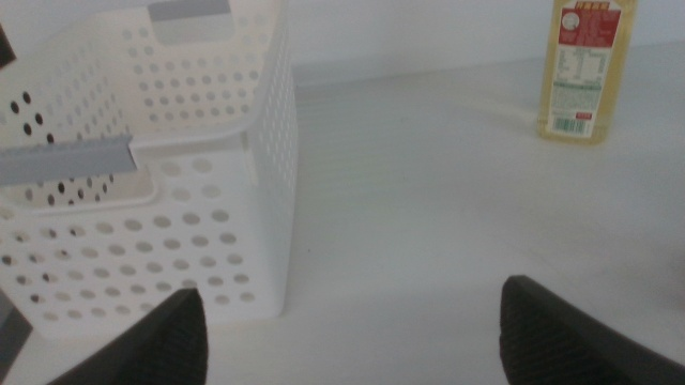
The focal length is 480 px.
does the gripper need to shift right to line up with the dustbin
(Y/N)
N

You're looking through the wrist camera. How would you move to aim straight at the yellow bottle?
19.5 centimetres to the right and 2.4 centimetres up

If the hand keeps moving straight where it points, how far until the fingertips are level with the yellow bottle?
Approximately 30.9 centimetres

